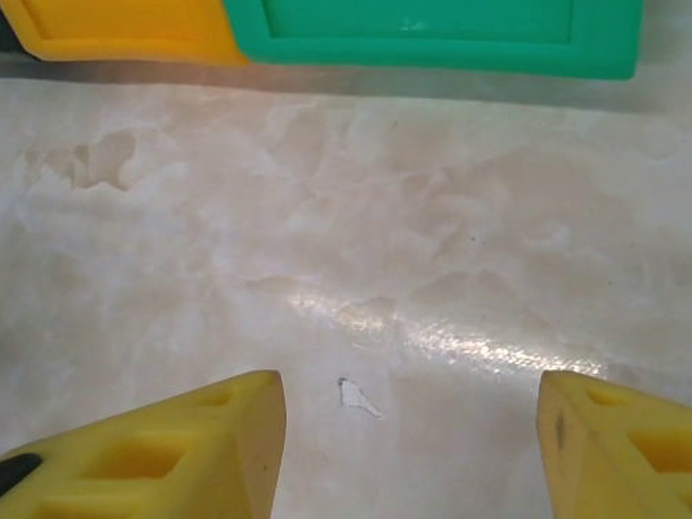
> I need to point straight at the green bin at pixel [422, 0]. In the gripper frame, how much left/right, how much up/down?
right by 0.3cm; up by 5.6cm
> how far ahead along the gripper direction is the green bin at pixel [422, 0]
roughly 8.2cm
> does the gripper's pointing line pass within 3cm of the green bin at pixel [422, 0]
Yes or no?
no
